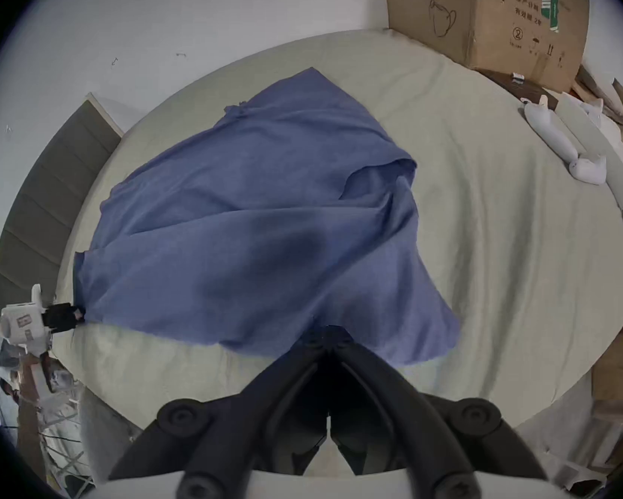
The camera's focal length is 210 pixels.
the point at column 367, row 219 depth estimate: 18 cm.
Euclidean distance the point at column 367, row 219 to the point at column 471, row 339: 13 cm.
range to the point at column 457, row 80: 26 cm.
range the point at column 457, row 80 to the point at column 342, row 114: 29 cm.
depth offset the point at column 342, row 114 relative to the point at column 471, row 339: 12 cm.
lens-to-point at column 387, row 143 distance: 21 cm.
